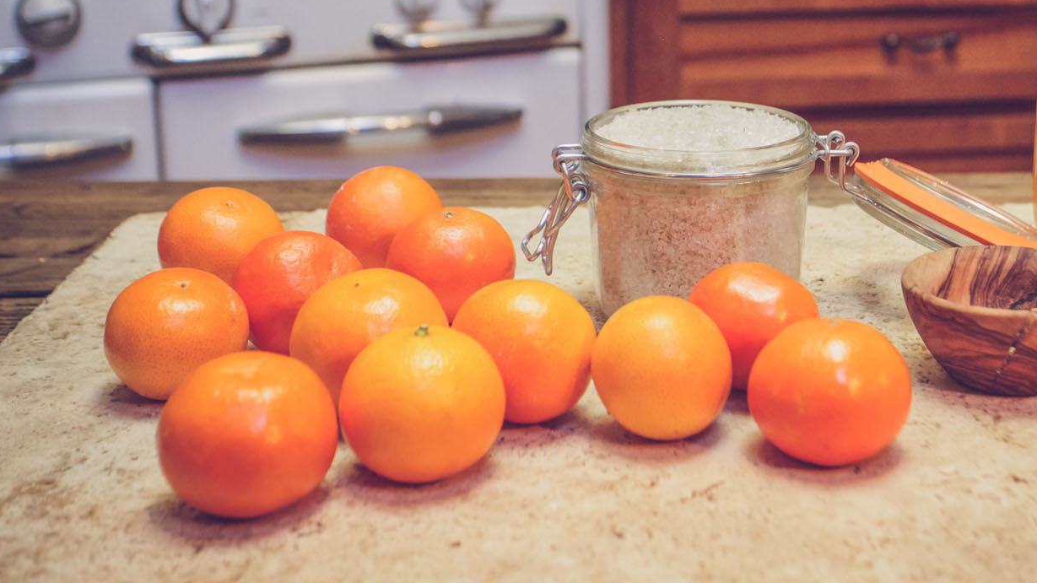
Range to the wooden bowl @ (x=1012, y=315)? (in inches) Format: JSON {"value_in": 29.9}
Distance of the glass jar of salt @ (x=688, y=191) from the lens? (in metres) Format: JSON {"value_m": 0.817}
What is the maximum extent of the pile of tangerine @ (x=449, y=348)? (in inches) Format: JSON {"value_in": 13.2}
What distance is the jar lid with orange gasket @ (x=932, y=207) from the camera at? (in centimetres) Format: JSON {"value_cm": 86.9}
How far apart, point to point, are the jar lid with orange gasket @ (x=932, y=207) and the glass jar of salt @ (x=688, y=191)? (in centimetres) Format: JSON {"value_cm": 12.9}
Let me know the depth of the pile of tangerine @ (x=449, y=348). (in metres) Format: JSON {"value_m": 0.722}
